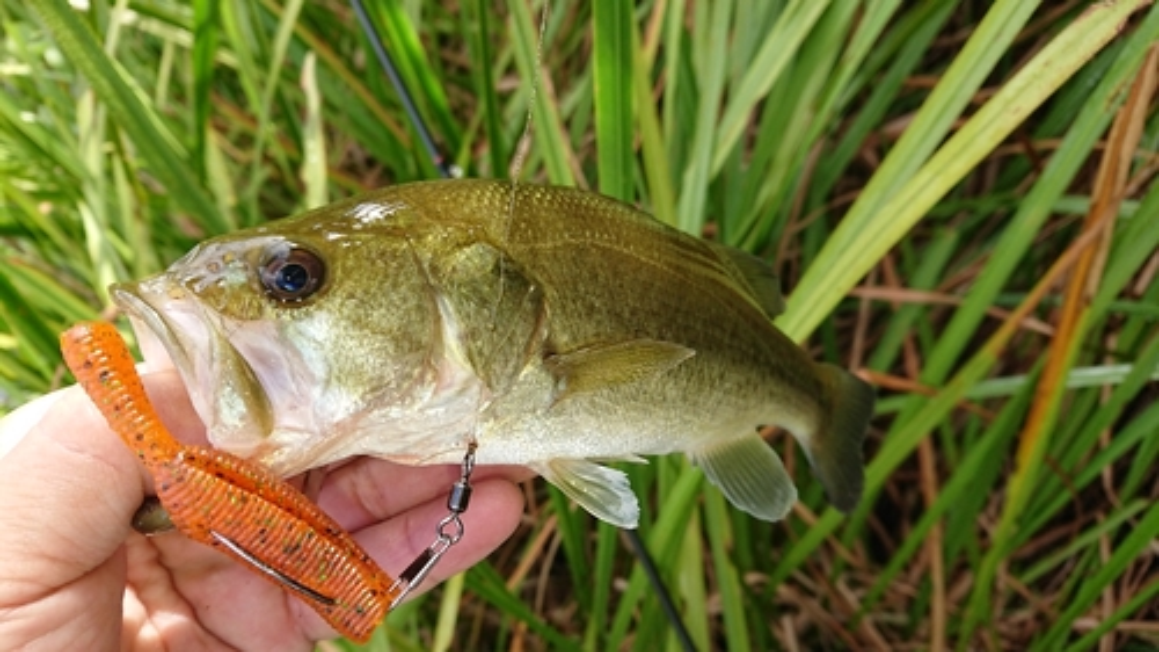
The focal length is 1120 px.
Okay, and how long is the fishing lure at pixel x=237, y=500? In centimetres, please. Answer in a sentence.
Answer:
In the real world, the longest dimension of the fishing lure at pixel x=237, y=500 is about 8.8 centimetres.
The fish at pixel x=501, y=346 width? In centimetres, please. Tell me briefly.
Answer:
Width-wise, the fish at pixel x=501, y=346 comes in at 6.4 centimetres.
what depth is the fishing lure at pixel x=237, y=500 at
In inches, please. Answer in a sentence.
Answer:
In this image, the depth of the fishing lure at pixel x=237, y=500 is roughly 9.2 inches.
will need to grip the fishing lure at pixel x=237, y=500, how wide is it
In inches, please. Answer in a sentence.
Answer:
Side to side, the width of the fishing lure at pixel x=237, y=500 is about 0.8 inches.
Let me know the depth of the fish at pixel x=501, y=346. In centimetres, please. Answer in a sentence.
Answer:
The z-distance from the camera to the fish at pixel x=501, y=346 is 25.9 centimetres.
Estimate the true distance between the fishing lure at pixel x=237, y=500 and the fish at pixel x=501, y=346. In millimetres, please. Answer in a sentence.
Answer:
The fishing lure at pixel x=237, y=500 and the fish at pixel x=501, y=346 sit about 67 millimetres from each other.
